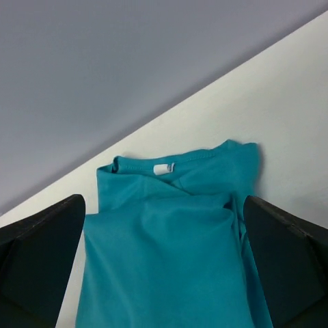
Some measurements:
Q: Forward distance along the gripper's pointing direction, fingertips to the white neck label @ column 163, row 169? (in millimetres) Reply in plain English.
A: The white neck label @ column 163, row 169 is 117 millimeters ahead.
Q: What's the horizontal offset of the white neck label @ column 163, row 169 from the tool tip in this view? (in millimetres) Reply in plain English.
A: Just about 2 millimeters right.
